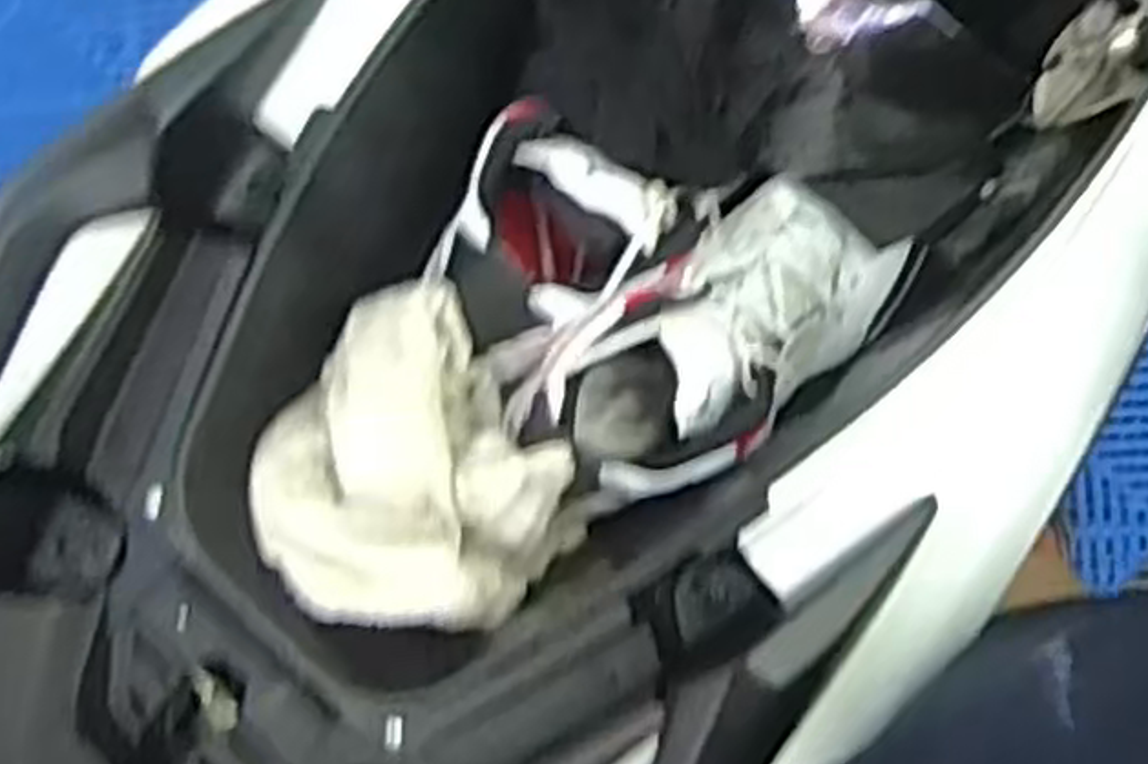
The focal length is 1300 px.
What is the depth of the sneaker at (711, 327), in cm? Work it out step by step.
Edge pixels: (578, 476), (851, 223)
Real span parallel to the image plane ≈ 20.0 cm
Apparent span = √((851 − 578)² + (476 − 223)²) = 372 px
Depth = focal length × real span / apparent span = 1300 × 20.0 / 372 = 69.9 cm
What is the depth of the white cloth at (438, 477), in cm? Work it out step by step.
Edge pixels: (422, 278), (420, 628)
Real span parallel to the image plane ≈ 17.7 cm
Apparent span = √((422 − 420)² + (628 − 278)²) = 350 px
Depth = focal length × real span / apparent span = 1300 × 17.7 / 350 = 65.7 cm
